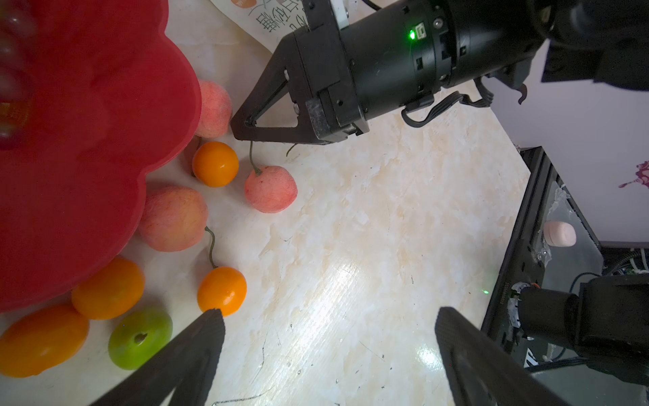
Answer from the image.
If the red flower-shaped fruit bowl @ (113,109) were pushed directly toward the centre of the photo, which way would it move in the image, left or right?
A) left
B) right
B) right

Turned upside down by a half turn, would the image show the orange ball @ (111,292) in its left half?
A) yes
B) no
B) no

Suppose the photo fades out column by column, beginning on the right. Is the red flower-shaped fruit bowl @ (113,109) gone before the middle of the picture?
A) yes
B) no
B) no

